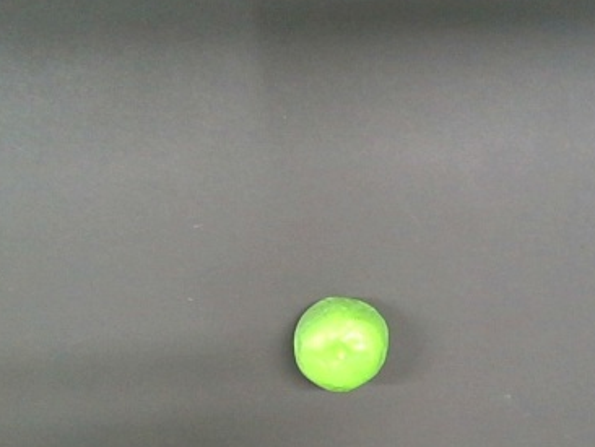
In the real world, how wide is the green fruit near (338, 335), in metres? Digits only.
0.073
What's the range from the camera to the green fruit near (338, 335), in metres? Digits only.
0.479
